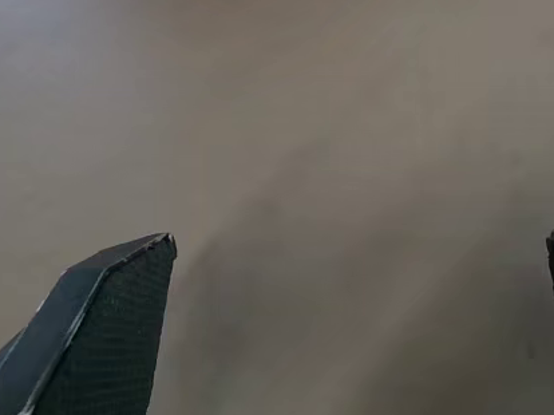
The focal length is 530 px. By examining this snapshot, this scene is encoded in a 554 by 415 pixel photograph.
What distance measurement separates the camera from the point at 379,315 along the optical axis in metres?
0.10

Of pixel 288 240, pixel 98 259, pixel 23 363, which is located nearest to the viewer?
pixel 23 363

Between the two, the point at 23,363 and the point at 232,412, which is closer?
the point at 23,363

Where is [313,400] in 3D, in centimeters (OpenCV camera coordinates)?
(0.7, 3.6, 9.7)

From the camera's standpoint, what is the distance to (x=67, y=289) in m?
0.07

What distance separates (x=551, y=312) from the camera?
91mm

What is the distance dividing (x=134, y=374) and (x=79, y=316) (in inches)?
0.74

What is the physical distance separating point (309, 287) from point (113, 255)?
4.3cm

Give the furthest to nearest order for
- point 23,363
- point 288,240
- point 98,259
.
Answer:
point 288,240, point 98,259, point 23,363

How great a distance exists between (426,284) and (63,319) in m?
0.07

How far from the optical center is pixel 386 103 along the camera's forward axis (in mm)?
138

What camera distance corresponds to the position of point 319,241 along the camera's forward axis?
0.12m

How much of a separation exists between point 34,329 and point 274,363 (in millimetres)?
48

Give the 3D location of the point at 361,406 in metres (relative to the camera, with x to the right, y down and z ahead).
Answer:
(0.015, 0.036, 0.095)

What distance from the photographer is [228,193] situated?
0.13 metres

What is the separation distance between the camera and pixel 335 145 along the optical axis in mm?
133

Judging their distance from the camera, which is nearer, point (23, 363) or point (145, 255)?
point (23, 363)

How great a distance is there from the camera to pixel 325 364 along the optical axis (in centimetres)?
10.1

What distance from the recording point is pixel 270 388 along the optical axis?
3.90 inches

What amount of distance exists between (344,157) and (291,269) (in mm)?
33

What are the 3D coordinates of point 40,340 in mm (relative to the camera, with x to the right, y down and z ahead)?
(-28, 16, 65)
